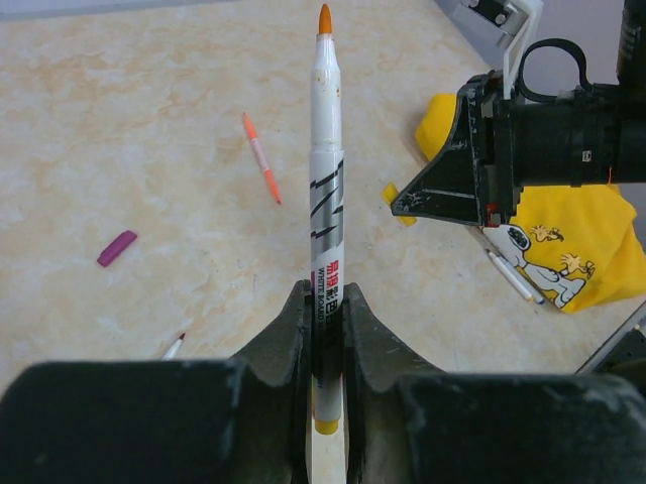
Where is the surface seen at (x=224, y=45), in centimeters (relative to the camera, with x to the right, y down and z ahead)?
(-14.6, -27.7, 55.1)

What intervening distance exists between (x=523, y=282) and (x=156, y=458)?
1.847ft

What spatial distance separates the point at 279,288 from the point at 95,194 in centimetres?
21.4

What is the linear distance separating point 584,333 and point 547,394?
1.984ft

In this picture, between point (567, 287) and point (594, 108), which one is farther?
point (567, 287)

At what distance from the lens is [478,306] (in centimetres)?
49.4

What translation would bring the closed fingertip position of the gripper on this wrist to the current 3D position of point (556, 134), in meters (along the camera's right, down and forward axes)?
(0.141, -0.086, 0.093)

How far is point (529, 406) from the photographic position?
32 millimetres

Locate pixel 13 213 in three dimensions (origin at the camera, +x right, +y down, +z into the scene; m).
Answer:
(-0.301, -0.028, 0.373)

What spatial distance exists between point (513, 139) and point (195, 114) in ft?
1.249

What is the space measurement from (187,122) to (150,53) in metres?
0.117

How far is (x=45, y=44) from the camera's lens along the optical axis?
463 mm

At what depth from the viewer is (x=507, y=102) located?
23.4 cm

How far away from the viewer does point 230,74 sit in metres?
0.533

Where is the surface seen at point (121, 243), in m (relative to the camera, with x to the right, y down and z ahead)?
(-0.202, 0.001, 0.384)

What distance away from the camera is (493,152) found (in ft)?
0.871

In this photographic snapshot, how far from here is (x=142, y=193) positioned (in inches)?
16.61

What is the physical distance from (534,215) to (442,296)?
0.557 ft

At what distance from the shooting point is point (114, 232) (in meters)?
0.395

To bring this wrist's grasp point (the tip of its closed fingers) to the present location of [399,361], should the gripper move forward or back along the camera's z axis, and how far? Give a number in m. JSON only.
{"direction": "back", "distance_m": 0.070}

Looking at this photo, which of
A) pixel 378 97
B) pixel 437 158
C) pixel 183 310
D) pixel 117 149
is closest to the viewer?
pixel 437 158

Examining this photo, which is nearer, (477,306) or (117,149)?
(117,149)

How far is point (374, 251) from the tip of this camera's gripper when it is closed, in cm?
33.7

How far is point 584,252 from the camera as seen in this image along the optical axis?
48.5 centimetres

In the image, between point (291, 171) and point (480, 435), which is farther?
point (291, 171)

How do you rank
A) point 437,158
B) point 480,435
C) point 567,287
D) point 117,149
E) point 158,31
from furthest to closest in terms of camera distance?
point 158,31, point 567,287, point 117,149, point 437,158, point 480,435

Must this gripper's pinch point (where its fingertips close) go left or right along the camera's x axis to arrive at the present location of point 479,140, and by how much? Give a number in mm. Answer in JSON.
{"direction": "right", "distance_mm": 100}
